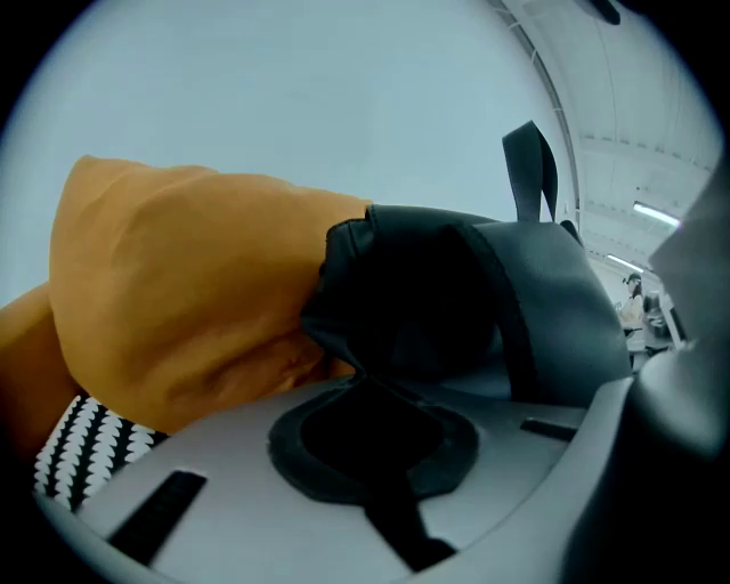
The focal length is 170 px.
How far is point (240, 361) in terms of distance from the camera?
5.85 inches

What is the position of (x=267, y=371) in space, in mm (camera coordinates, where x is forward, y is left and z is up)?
(165, 107, -88)

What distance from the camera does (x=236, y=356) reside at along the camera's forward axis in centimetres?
14.3

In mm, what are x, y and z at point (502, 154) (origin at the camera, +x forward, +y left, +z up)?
(510, -601, 603)

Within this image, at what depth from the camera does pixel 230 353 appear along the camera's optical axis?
13.7 centimetres

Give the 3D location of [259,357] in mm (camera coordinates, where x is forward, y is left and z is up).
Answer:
(162, 114, -71)

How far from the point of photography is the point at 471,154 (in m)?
0.456

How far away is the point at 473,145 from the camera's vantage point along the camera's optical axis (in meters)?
0.445

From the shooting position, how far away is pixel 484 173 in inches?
20.06

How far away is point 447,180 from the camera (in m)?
0.467

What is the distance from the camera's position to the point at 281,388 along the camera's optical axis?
0.170 metres

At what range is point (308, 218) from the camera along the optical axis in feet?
0.545
